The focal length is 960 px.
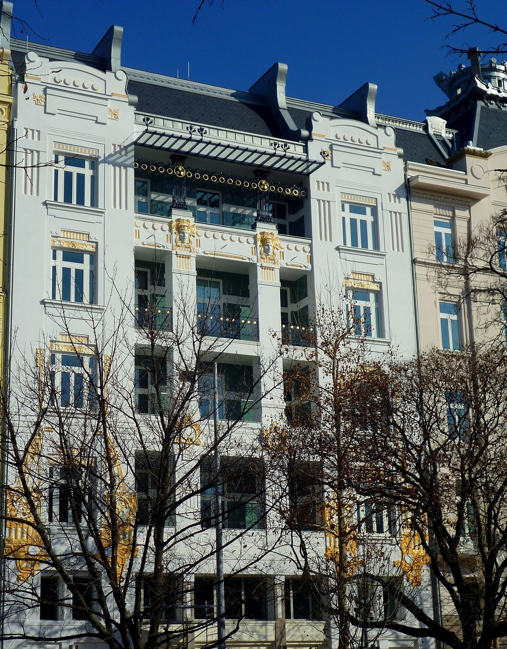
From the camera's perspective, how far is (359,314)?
1516 inches

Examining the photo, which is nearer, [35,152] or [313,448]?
[313,448]

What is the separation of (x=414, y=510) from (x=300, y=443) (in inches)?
213

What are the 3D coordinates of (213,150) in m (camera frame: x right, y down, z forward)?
(-1.54, -6.74, 37.34)

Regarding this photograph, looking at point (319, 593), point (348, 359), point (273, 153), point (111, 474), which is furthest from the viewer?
point (273, 153)

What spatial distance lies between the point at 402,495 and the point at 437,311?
47.1ft

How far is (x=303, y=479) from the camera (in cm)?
2869

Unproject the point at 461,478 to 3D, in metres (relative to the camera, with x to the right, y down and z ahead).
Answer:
(5.97, 4.44, 27.62)

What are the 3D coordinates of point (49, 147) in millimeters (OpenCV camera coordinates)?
(-7414, -6462, 35062)

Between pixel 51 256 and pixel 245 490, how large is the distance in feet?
35.8

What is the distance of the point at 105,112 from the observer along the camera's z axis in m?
36.4

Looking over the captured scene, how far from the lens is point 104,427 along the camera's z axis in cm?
1644

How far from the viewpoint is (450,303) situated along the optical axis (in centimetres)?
4128

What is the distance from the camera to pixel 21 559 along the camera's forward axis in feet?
53.2

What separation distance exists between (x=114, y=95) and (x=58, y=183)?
14.4 feet

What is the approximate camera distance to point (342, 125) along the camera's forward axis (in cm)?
4128

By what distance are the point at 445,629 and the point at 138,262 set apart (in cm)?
1818

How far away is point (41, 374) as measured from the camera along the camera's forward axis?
2170 centimetres

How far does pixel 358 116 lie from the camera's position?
4409cm

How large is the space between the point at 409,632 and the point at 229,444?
7951 mm

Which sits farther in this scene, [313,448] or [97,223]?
[97,223]

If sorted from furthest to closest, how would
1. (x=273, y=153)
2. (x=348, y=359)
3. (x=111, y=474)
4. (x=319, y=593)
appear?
(x=273, y=153) > (x=348, y=359) > (x=319, y=593) > (x=111, y=474)
